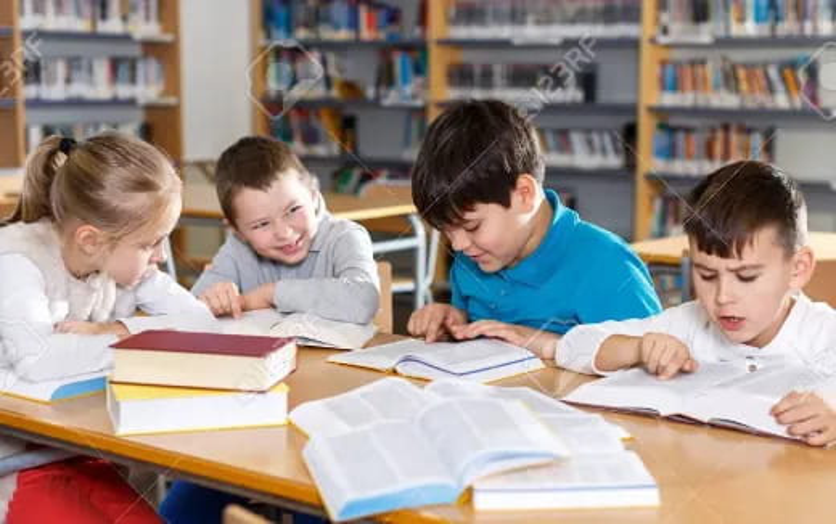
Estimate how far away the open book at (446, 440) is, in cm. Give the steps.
Opposite edges: (313, 482), (534, 414)
True size ≈ 23.0 cm
Size in pixels = √((534 - 313)² + (482 - 414)²) = 231 px
Focal length ≈ 1760 px
Distance from the camera = focal length · true size / size in pixels = 1760 · 23.0 / 231 = 175.2 cm
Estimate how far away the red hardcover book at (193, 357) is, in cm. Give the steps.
Opposite edges: (111, 354), (295, 366)
True size ≈ 20.7 cm
Size in pixels = √((295 - 111)² + (366 - 354)²) = 184 px
Distance from the camera = focal length · true size / size in pixels = 1760 · 20.7 / 184 = 198.0 cm
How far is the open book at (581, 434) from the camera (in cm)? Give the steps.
Opposite edges: (426, 385), (659, 503)
True size ≈ 25.5 cm
Size in pixels = √((659 - 426)² + (503 - 385)²) = 261 px
Distance from the camera = focal length · true size / size in pixels = 1760 · 25.5 / 261 = 172.0 cm
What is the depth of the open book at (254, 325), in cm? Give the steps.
Opposite edges: (136, 315), (375, 335)
True size ≈ 32.9 cm
Size in pixels = √((375 - 136)² + (335 - 315)²) = 240 px
Distance from the camera = focal length · true size / size in pixels = 1760 · 32.9 / 240 = 241.3 cm
